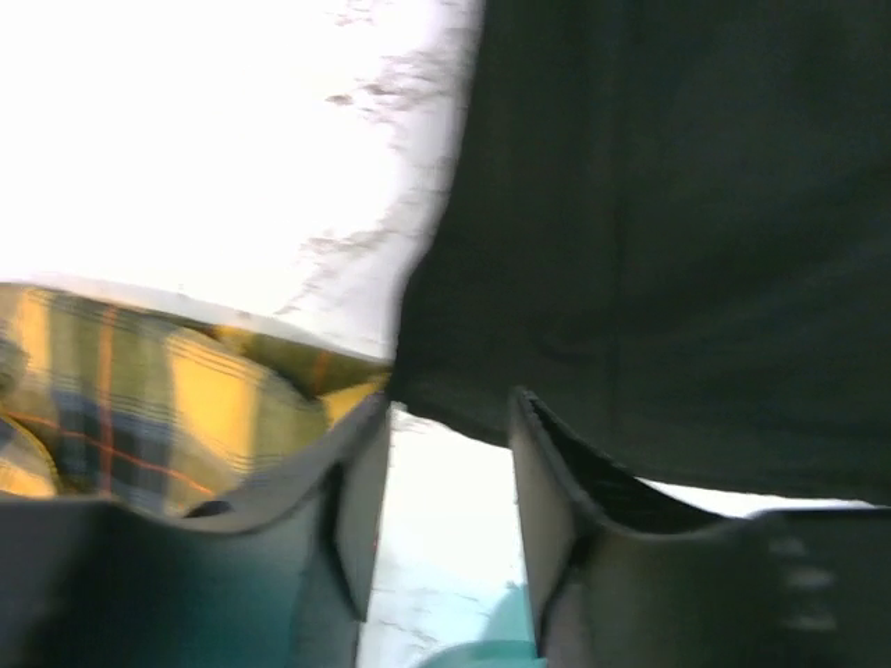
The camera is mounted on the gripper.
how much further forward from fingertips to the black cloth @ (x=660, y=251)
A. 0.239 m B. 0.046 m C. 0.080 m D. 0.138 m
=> C.
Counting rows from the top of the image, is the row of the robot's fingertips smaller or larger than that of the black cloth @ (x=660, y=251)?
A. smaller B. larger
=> B.
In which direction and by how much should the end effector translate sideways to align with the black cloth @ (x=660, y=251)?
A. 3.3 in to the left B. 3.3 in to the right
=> B.
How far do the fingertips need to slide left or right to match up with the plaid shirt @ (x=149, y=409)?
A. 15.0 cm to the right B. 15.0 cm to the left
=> B.
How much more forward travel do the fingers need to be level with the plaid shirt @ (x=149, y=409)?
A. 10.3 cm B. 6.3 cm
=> B.
